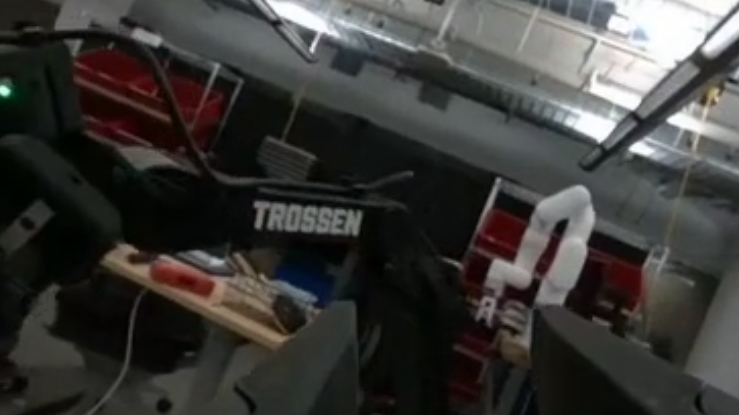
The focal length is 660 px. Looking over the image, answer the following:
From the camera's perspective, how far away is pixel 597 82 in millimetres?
4653

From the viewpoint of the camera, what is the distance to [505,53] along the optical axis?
4.74m

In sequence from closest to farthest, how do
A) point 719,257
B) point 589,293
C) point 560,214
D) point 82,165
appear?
point 82,165 < point 560,214 < point 589,293 < point 719,257

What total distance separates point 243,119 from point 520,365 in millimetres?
3519

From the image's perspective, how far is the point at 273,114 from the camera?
5309 millimetres

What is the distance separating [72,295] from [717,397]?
2.77 m

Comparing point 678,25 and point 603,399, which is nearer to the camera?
point 603,399

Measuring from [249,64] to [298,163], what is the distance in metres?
0.92

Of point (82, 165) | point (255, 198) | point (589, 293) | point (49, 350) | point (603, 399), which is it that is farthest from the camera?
point (589, 293)

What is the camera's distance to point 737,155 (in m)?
4.65

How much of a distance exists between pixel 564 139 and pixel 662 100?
5.283 feet

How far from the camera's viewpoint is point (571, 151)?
517.2 centimetres

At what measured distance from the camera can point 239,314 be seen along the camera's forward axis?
2101 mm

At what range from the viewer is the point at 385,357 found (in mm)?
602

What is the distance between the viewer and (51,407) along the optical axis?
8.728 feet

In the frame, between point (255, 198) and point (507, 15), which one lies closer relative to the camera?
point (255, 198)

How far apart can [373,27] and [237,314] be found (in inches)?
133.51

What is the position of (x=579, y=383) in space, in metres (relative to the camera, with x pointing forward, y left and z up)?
(0.083, -0.027, -0.022)

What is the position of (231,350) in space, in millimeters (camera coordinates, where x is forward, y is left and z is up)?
(2422, 509, -529)

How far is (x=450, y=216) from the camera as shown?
5113 mm

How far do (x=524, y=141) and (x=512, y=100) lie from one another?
375 mm

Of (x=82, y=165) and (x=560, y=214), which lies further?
(x=560, y=214)

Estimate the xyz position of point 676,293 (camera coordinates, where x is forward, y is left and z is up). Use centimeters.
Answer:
(506.7, -240.8, -67.8)
